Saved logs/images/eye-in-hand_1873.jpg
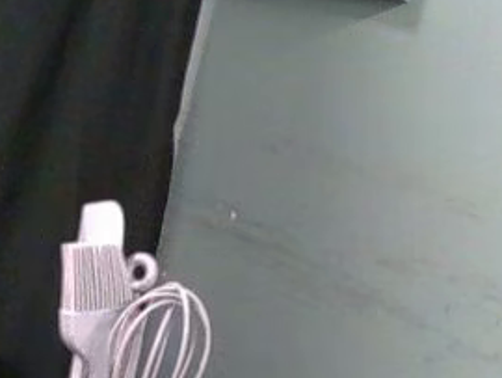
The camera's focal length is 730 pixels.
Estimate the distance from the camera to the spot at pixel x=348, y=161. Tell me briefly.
Close to 874 millimetres.
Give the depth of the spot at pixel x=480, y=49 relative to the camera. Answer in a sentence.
The depth is 795 millimetres.
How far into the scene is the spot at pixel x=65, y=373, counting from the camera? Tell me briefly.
About 1018 millimetres from the camera.
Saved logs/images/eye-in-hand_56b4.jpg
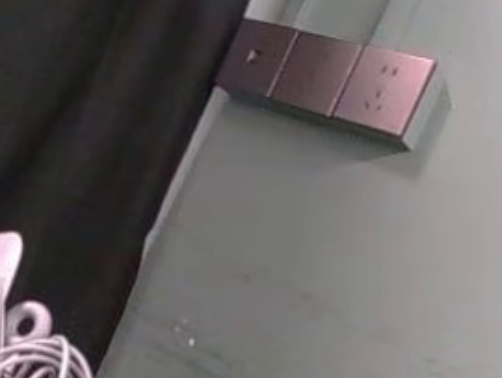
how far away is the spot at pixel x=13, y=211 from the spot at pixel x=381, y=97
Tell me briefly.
Close to 435 millimetres.
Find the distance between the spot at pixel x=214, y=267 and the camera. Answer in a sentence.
The camera is 872 millimetres from the spot at pixel x=214, y=267.
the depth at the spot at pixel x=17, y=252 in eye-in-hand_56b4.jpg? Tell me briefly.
Maybe 278 millimetres.
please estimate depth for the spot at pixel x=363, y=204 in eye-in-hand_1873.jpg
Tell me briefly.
Roughly 860 millimetres from the viewpoint.
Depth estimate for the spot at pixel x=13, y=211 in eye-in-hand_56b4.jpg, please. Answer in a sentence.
The depth is 856 millimetres.
